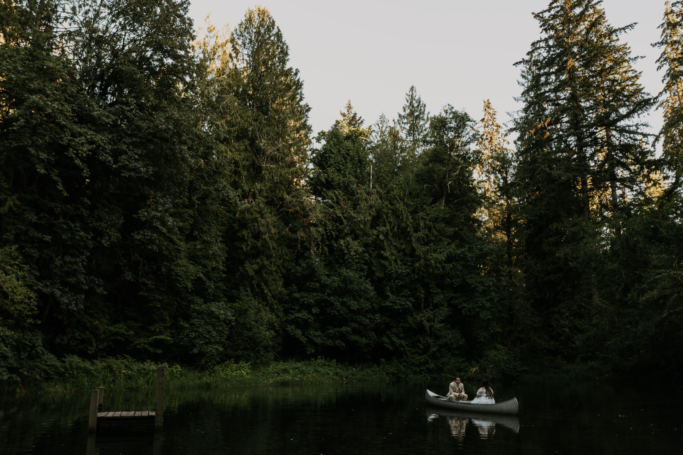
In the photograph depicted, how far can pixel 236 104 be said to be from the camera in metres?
36.3

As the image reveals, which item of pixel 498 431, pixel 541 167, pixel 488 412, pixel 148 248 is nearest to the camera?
pixel 498 431

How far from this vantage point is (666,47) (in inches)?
1268

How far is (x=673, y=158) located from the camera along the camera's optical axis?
73.8ft

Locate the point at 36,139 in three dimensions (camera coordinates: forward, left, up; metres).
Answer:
(21.83, 12.10, 3.49)

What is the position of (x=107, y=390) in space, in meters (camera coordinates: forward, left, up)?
(23.88, 10.10, -7.05)

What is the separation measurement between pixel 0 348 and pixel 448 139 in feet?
108

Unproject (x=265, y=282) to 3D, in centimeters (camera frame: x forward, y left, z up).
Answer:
(3699, 510, -371)

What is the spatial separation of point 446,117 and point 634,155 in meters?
13.9

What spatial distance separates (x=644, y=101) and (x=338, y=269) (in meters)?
22.9

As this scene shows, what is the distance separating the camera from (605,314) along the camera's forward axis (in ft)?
101

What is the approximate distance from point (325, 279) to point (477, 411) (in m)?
20.2

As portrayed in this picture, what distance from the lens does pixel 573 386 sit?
3290 cm

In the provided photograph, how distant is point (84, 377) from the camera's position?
24400mm

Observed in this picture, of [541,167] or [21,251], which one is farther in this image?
[541,167]

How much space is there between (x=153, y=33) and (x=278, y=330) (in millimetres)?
19954

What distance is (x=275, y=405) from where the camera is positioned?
21.4m

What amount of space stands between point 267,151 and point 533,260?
2069 cm

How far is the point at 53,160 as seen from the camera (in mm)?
22347

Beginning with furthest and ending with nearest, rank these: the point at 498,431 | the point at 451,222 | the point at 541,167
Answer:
the point at 451,222 → the point at 541,167 → the point at 498,431

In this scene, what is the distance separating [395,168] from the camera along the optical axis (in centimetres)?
4751

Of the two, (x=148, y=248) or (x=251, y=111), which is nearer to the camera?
(x=148, y=248)

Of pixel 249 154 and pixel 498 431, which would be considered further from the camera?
pixel 249 154
